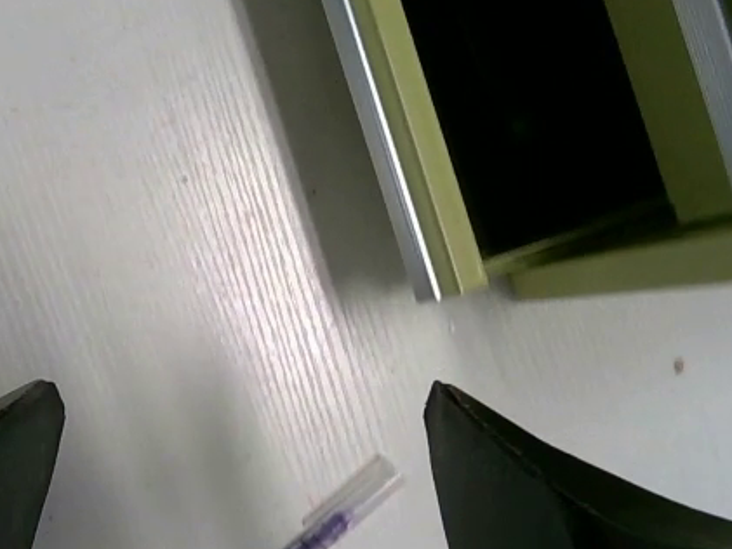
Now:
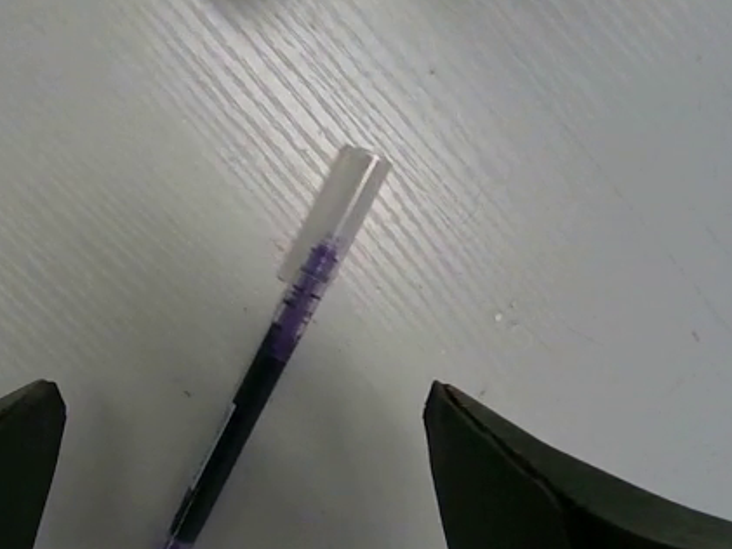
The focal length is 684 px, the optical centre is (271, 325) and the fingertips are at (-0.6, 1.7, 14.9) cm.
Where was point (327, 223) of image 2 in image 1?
[351, 501]
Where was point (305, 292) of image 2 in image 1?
[318, 542]
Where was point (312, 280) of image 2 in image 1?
[326, 535]
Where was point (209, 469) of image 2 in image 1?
out of view
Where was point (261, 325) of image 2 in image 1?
[278, 547]
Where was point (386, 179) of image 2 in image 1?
[397, 487]
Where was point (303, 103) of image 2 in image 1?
[366, 416]
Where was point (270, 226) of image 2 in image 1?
[310, 484]
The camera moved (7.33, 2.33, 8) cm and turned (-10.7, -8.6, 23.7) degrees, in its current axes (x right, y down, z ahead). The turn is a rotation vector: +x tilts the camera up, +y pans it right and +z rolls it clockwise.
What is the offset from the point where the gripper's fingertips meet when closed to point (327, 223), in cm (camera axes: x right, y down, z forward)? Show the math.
In image 1: (351, 501)
Lens distortion: small
With the camera's turn undone = (351, 501) rotated by (10.7, 8.6, -23.7) degrees = (491, 309)
Parallax in x = 491 - 327 = 164 px
Pixels from centre = 491 - 271 = 220 px
Depth = (focal length × move right - pixels from centre × move ahead) / parallax = (684 × 7.33 - 220 × 8) / 164 = (5013.72 - 1760) / 164 = 3253.72 / 164 = 19.8 cm
Right of the camera = (x - centre x) × depth / focal length = (327 - 271) × 19.8 / 684 = 1.6 cm
Down from the camera = (y - centre y) × depth / focal length = (223 - 325) × 19.8 / 684 = -3.0 cm
Offset = (right, down, depth) - fingertips = (1.6, -3.0, 19.8) - (-0.6, 1.7, 14.9) = (2.2, -4.7, 4.9) cm
Between the fingers? no
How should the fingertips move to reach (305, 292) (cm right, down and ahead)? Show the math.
In image 1: (318, 542)
Lens distortion: small
With the camera's turn undone = (318, 542) rotated by (10.7, 8.6, -23.7) degrees = (474, 358)
Parallax in x = 474 - 305 = 169 px
Pixels from centre = 474 - 271 = 203 px
Depth = (focal length × move right - pixels from centre × move ahead) / parallax = (684 × 7.33 - 203 × 8) / 169 = (5013.72 - 1624) / 169 = 3389.72 / 169 = 20.1 cm
Right of the camera = (x - centre x) × depth / focal length = (305 - 271) × 20.1 / 684 = 1.0 cm
Down from the camera = (y - centre y) × depth / focal length = (292 - 325) × 20.1 / 684 = -1.0 cm
Offset = (right, down, depth) - fingertips = (1.0, -1.0, 20.1) - (-0.6, 1.7, 14.9) = (1.6, -2.7, 5.2) cm
Between the fingers? no
